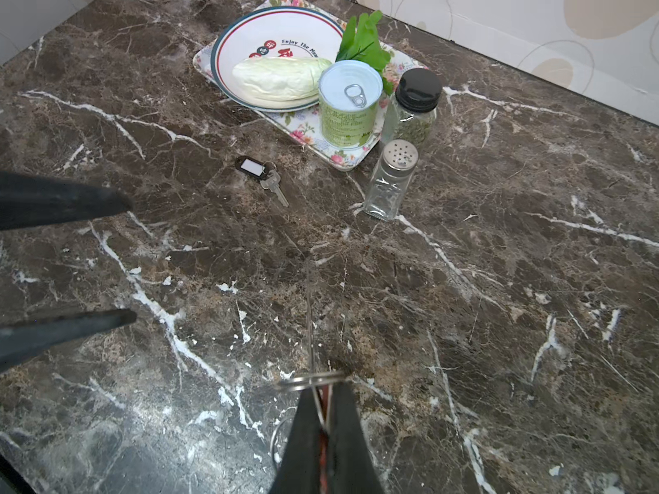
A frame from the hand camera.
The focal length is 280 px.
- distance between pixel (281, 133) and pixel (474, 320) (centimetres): 31.8
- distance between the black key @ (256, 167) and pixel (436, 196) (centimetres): 23.0
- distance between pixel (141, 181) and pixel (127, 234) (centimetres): 6.8
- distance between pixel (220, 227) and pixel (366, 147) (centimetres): 20.8
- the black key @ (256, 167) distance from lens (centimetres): 35.3
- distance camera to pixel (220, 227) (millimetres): 326
